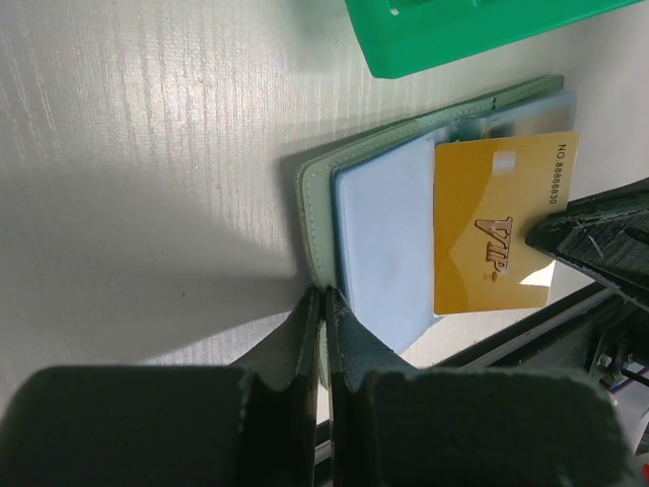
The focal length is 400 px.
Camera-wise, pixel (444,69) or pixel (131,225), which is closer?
pixel (131,225)
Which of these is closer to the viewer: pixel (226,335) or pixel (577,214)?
pixel (226,335)
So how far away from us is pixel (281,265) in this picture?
about 137 millimeters
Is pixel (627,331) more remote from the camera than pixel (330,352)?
yes
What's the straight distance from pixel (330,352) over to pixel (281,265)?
about 55 millimeters
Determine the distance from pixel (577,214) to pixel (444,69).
about 80 millimeters
